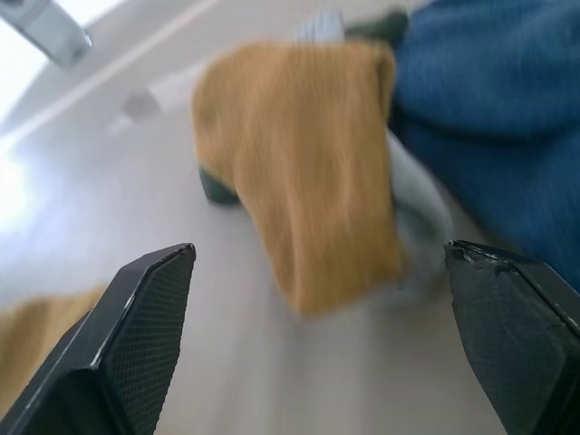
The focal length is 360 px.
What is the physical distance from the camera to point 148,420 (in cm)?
6.8

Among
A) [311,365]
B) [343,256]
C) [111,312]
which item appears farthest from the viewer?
[311,365]

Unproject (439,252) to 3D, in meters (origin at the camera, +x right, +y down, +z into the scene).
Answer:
(0.046, 0.011, 0.108)

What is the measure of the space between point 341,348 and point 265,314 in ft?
0.132

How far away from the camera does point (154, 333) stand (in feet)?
0.236

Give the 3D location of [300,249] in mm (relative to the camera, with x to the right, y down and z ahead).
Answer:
(4, 9, 103)

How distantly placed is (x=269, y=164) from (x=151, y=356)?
2.75 inches

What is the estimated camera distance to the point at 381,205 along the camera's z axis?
99 mm

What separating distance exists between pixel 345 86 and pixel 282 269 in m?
0.061

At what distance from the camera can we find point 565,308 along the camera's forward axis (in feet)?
0.204

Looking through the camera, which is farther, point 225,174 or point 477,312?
point 225,174

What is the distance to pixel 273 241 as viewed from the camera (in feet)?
0.375

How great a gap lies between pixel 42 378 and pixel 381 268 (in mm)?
76

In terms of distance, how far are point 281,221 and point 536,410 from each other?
7.5 centimetres

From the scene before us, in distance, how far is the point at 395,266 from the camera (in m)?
0.096

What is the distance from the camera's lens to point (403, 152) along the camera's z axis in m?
0.107

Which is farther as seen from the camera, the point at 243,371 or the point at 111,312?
the point at 243,371

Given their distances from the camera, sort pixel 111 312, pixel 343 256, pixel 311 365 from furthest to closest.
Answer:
pixel 311 365
pixel 343 256
pixel 111 312

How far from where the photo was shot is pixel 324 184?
0.356 ft

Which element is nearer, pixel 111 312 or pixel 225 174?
pixel 111 312

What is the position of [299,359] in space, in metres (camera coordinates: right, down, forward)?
(0.006, 0.056, 0.142)

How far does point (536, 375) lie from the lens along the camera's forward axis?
62 millimetres

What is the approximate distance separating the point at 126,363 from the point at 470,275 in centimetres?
7.6
